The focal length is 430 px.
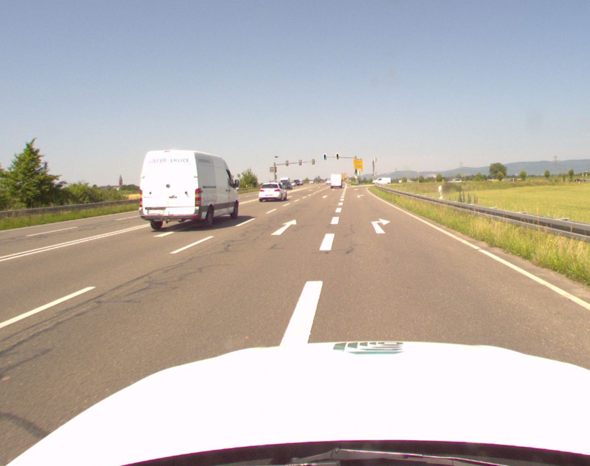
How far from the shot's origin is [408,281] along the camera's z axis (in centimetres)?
644

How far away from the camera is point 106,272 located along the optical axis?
8.27 m

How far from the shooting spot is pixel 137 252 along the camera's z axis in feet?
34.4

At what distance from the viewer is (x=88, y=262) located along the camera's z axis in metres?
9.44

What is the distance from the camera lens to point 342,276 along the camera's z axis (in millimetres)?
7063

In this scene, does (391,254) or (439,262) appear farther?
(391,254)

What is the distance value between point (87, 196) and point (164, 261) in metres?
30.7

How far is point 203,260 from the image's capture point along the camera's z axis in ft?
30.1

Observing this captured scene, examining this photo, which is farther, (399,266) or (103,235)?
(103,235)

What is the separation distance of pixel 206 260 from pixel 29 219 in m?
17.8

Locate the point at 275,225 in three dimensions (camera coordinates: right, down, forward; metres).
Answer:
(-0.58, -0.29, 15.67)

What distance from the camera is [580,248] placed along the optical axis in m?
6.84

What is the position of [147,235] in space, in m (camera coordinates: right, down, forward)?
(-4.38, 0.00, 14.25)

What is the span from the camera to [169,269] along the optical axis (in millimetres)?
8289

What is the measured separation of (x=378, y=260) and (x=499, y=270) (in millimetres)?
2225

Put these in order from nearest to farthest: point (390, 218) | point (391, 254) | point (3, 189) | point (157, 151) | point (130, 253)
point (391, 254) < point (130, 253) < point (157, 151) < point (390, 218) < point (3, 189)

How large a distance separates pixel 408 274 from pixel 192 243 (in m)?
6.40

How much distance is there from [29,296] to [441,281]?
5868 mm

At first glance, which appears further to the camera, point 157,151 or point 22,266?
point 157,151

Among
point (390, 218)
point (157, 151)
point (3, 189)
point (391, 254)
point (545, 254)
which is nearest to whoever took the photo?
point (545, 254)

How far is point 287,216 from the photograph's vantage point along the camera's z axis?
19187mm

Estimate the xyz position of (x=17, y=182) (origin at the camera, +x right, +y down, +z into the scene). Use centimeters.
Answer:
(-1785, -353, 3142)

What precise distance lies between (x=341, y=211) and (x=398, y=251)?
41.2 feet
